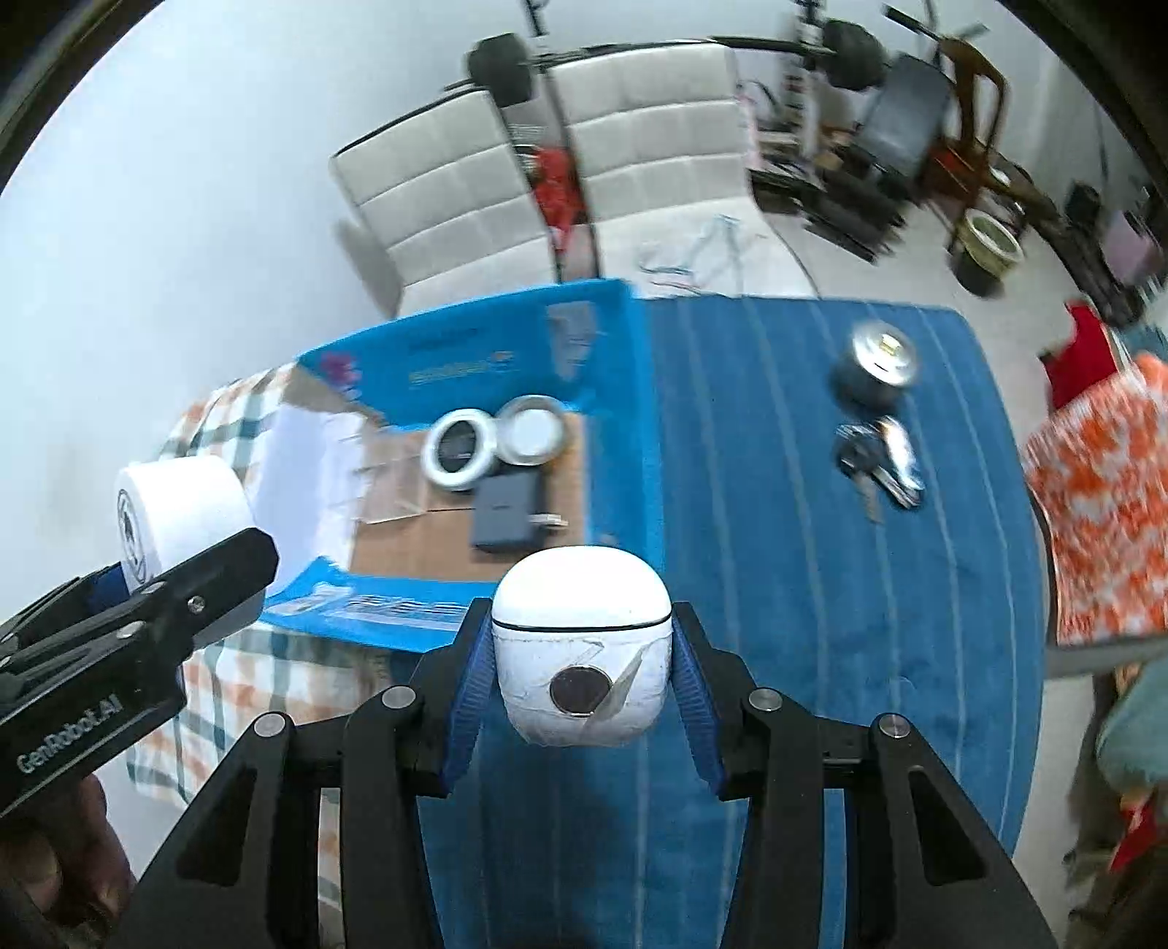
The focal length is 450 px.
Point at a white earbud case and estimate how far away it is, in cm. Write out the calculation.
Position in the image: (582, 647)
Endpoints: (494, 646), (671, 646)
Apparent size = 671 − 494 = 177 px
Actual size ≈ 4.2 cm
Distance = focal length × actual size ÷ apparent size = 450 × 4.2 ÷ 177 = 10.7 cm
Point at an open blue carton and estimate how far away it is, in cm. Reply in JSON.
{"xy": [468, 351], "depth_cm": 35.0}
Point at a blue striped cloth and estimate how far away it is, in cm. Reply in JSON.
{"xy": [804, 512], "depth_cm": 31.9}
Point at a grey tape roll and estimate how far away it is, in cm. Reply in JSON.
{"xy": [877, 366], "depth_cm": 29.7}
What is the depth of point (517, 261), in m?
0.926
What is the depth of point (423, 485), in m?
0.401
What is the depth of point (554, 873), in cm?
26.4
